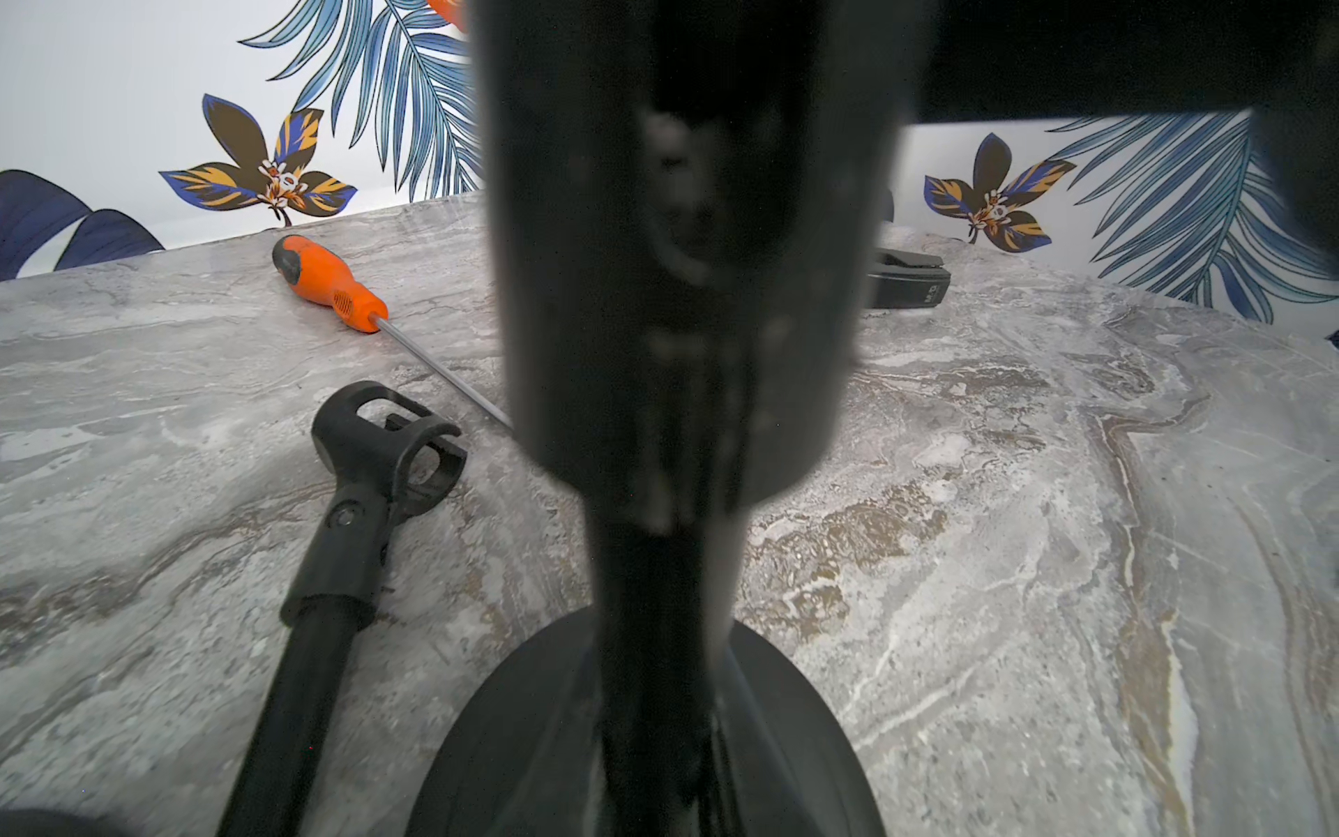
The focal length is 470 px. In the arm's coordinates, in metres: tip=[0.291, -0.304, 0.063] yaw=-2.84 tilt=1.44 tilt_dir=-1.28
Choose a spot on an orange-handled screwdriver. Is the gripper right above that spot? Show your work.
Orange-handled screwdriver: at (326, 279)
Going straight down, the gripper lands at: (646, 775)
Gap right in the image ≈ -0.201 m
Gap up in the image ≈ 0.222 m
Image right, in the arm's axes = (cos(yaw), sin(yaw)) = (cos(-2.84), sin(-2.84)) = (-0.955, -0.297)
Image up, in the arm's axes = (-sin(yaw), cos(yaw)) = (0.297, -0.955)
Move = gap right × image right + gap up × image up = -0.201 × (-0.955, -0.297) + 0.222 × (0.297, -0.955) = (0.258, -0.152) m
Target = tip + move = (0.291, -0.304) + (0.258, -0.152) = (0.549, -0.456) m
Distance to move = √(0.258² + (-0.152)²) = 0.299 m
Lined up (within 0.02 m)? 0.299 ≥ 0.02, so no
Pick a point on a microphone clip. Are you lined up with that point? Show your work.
Microphone clip: at (384, 448)
Going straight down, the gripper lands at: (646, 775)
Gap right in the image ≈ -0.096 m
Gap up in the image ≈ 0.077 m
Image right, in the arm's axes = (cos(yaw), sin(yaw)) = (cos(-2.84), sin(-2.84)) = (-0.955, -0.297)
Image up, in the arm's axes = (-sin(yaw), cos(yaw)) = (0.297, -0.955)
Move = gap right × image right + gap up × image up = -0.096 × (-0.955, -0.297) + 0.077 × (0.297, -0.955) = (0.115, -0.045) m
Target = tip + move = (0.291, -0.304) + (0.115, -0.045) = (0.406, -0.349) m
Distance to move = √(0.115² + (-0.045)²) = 0.123 m
Lined up (within 0.02 m)? 0.123 ≥ 0.02, so no
